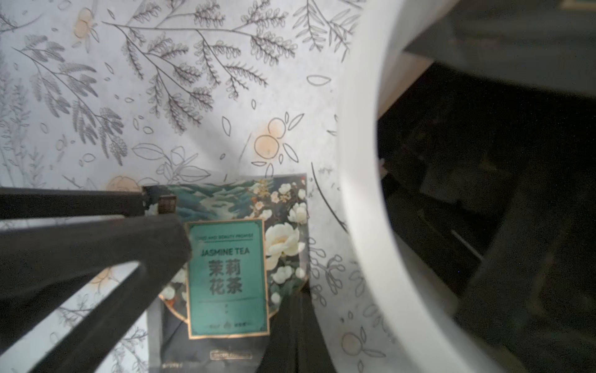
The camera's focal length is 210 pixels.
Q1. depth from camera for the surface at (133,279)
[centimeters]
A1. It's about 6.4 centimeters away.

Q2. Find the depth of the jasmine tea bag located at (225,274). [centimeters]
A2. 9.7 centimeters from the camera.

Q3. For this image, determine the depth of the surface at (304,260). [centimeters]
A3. 9.7 centimeters, roughly.

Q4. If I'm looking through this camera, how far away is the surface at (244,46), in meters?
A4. It's about 0.108 meters away.

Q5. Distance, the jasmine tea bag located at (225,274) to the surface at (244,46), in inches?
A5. About 4.2 inches, straight-line.

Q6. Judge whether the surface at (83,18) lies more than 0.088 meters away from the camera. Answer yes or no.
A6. yes

